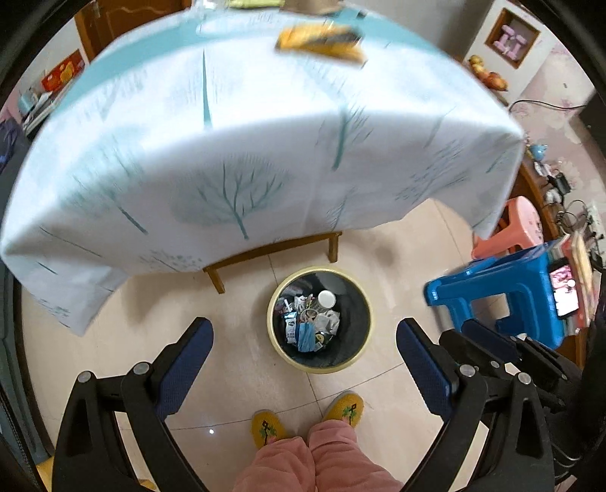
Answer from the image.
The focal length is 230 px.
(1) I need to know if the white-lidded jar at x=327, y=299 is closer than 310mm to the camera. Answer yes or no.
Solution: No
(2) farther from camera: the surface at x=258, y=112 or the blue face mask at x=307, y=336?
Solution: The blue face mask at x=307, y=336
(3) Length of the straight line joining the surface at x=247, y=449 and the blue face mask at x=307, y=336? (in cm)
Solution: ~46.1cm
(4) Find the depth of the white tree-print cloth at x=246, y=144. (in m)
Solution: ~0.127m
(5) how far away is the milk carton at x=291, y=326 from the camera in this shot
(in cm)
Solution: ~61.2cm
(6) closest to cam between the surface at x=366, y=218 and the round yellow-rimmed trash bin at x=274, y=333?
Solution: The surface at x=366, y=218
